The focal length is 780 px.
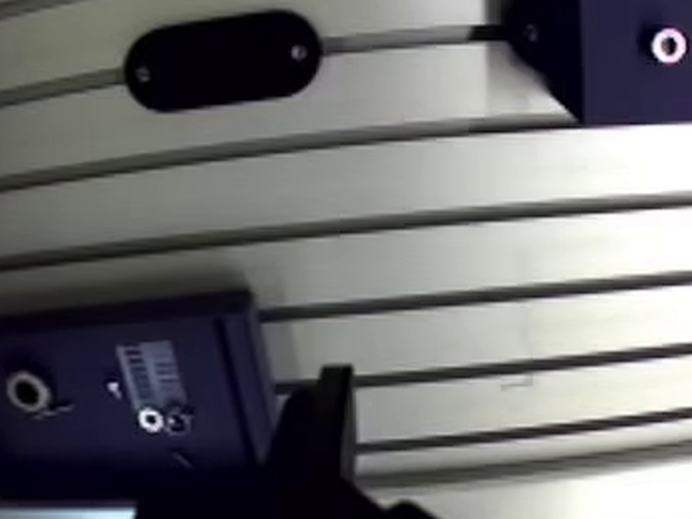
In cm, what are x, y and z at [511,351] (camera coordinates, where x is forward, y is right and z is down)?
(45.5, 9.9, 5.5)

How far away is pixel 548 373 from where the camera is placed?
1.509 ft

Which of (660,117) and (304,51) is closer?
(660,117)

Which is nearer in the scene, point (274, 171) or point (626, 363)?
point (274, 171)

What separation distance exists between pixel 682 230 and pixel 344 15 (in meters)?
0.23

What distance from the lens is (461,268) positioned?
43.6 centimetres

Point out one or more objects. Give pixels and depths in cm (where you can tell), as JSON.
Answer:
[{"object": "ring", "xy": [25, 389]}, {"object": "matte square tray", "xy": [93, 433], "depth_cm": 48.2}, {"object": "flat oval plate", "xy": [222, 63], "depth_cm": 38.4}]

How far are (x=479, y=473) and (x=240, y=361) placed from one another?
0.18m

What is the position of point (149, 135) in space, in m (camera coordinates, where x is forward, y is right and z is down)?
(0.413, -0.108, -0.068)

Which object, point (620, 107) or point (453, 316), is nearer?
point (620, 107)

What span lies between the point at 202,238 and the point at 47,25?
0.500 ft

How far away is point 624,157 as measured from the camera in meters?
0.41

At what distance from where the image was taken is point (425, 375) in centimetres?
46.9

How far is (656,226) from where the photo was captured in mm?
420

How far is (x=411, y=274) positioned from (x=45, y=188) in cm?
21.9

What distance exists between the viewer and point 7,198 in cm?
42.9

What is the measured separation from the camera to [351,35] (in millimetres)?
388

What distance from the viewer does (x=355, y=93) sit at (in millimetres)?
401
